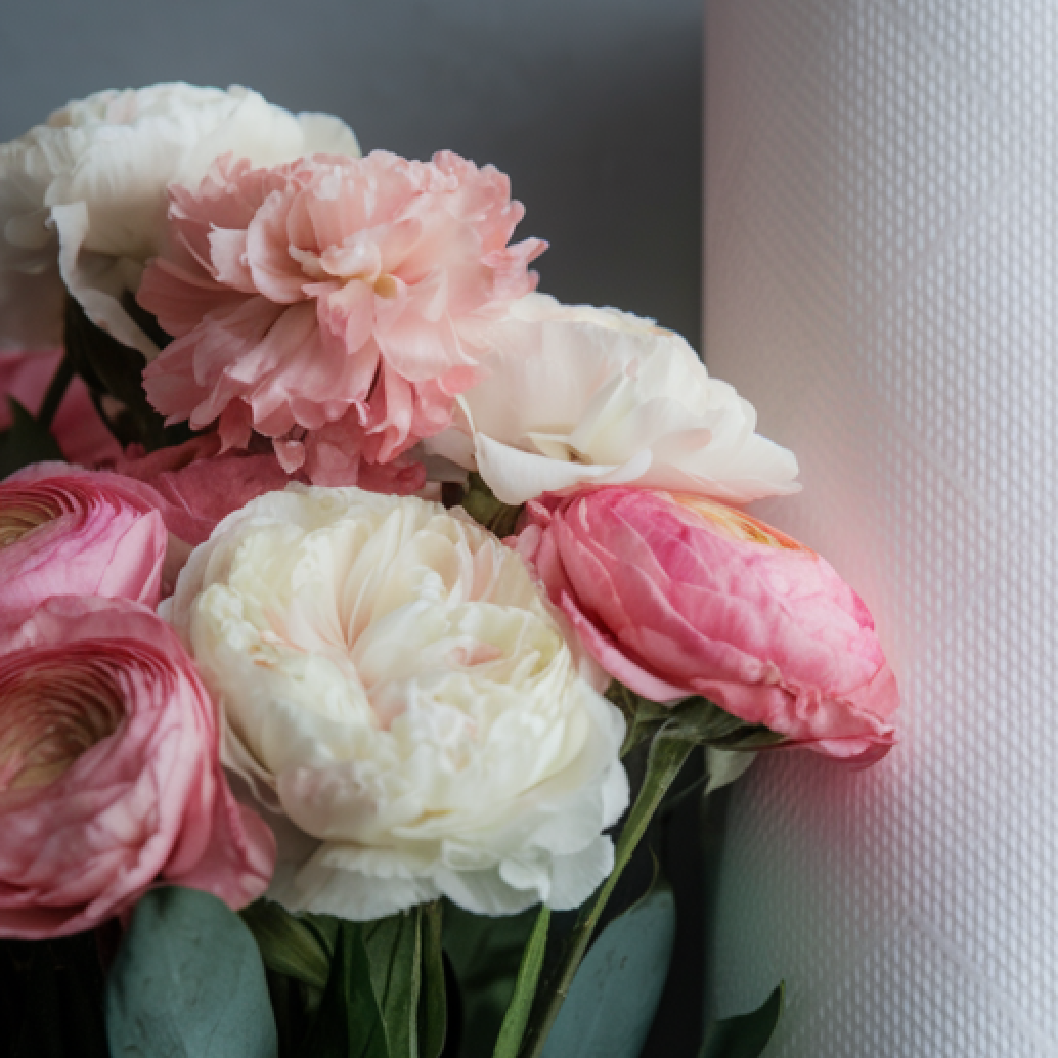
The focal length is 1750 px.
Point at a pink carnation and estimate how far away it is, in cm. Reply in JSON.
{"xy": [332, 303], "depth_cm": 25.2}
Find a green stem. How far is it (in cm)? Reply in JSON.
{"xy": [555, 999], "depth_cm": 27.6}
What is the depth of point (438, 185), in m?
0.258
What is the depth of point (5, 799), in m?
0.221
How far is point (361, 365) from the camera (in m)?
0.254
